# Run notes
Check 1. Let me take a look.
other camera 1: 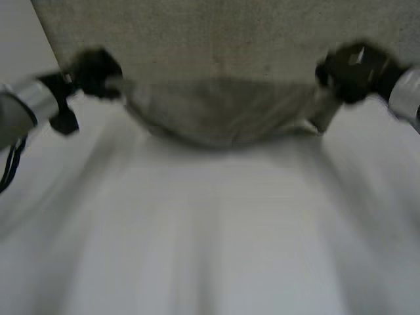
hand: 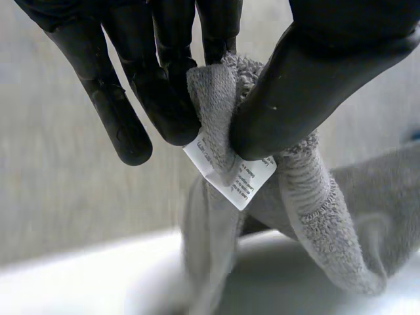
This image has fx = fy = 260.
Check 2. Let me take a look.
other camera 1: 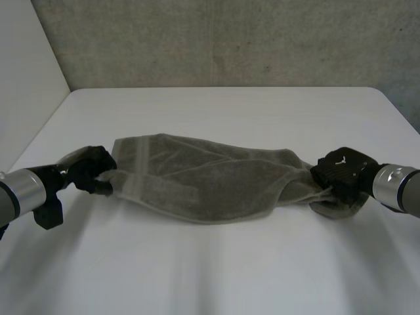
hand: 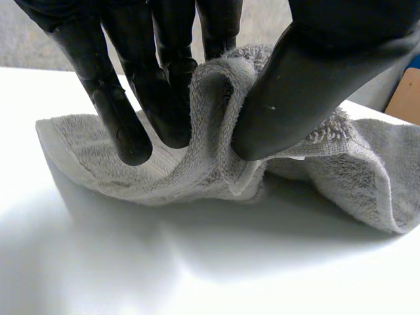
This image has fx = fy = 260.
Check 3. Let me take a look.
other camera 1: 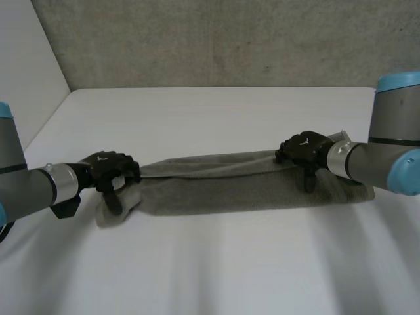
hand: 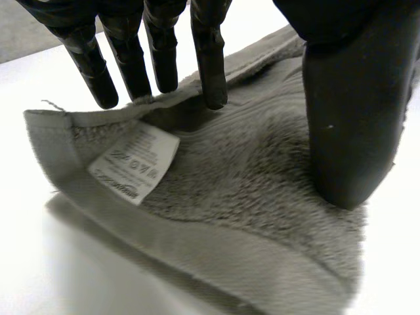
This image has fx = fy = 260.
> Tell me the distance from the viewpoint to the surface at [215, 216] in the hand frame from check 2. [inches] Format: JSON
{"result_in": 8.5}
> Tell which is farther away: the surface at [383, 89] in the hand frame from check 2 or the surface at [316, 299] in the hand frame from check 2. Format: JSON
{"result": "surface at [383, 89] in the hand frame from check 2"}
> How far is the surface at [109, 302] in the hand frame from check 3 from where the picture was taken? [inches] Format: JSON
{"result_in": 4.8}
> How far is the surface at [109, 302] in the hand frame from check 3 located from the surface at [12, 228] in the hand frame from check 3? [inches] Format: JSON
{"result_in": 3.5}
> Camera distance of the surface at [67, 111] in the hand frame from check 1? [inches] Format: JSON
{"result_in": 19.3}
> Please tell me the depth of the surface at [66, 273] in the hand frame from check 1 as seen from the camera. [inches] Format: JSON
{"result_in": 17.6}
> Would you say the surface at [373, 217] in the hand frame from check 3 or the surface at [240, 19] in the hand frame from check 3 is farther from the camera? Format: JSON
{"result": "surface at [240, 19] in the hand frame from check 3"}
